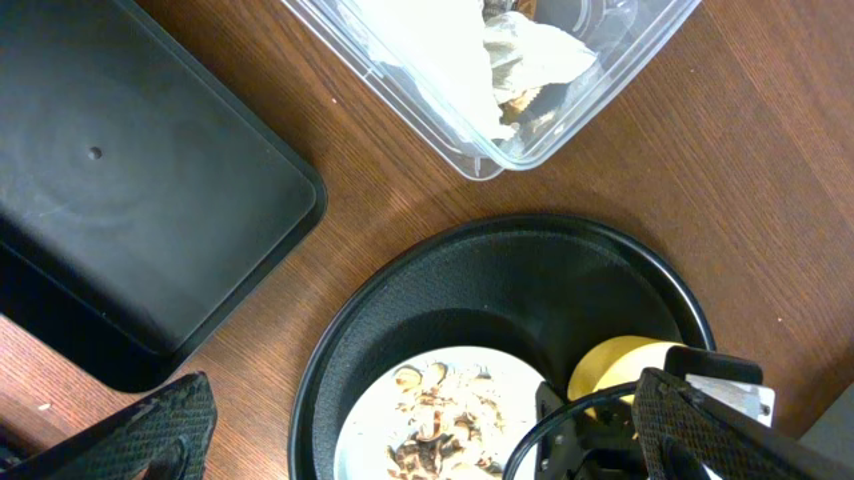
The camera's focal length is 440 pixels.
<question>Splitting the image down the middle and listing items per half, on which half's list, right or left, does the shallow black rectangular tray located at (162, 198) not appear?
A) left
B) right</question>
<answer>B)</answer>
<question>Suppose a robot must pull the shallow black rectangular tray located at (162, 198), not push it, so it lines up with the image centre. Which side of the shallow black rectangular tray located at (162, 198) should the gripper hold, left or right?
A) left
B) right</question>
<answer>B)</answer>
